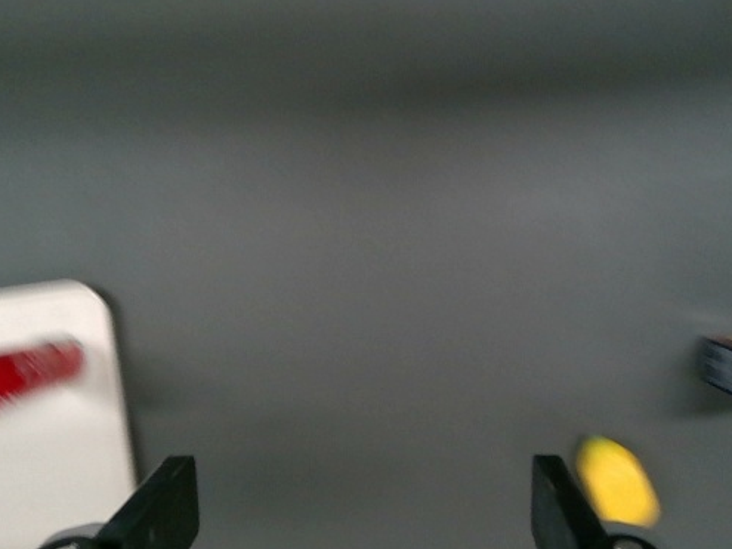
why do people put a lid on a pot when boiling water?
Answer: A lid traps heat and steam, so the water boils faster and uses less energy.
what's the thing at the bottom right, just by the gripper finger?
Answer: a rounded yellow object
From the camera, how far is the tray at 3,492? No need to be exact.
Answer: 58 cm
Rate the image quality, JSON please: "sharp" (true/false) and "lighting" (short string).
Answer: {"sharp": false, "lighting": "dim and uneven, darker along the top"}
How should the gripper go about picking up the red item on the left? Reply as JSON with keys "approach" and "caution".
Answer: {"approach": "move left until the whole item is in view, then close the fingers across its narrow side", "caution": "use light force and avoid hitting the white surface under it"}
